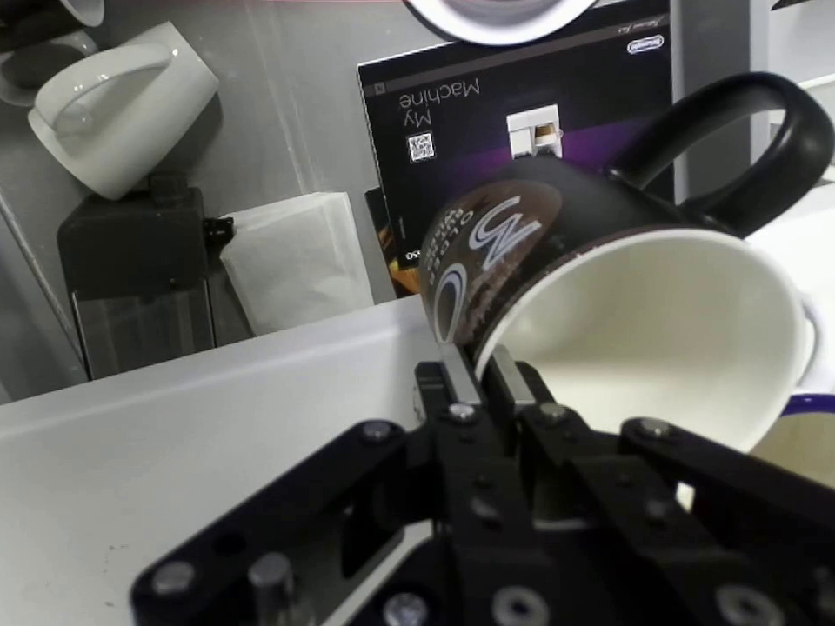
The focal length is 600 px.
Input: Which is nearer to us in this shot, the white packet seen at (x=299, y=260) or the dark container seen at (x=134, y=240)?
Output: dark container
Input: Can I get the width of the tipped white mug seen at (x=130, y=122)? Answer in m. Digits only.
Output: 0.103
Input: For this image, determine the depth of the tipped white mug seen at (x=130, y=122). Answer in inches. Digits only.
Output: 13.9
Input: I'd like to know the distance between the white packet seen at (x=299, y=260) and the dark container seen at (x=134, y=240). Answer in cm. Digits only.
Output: 11.4
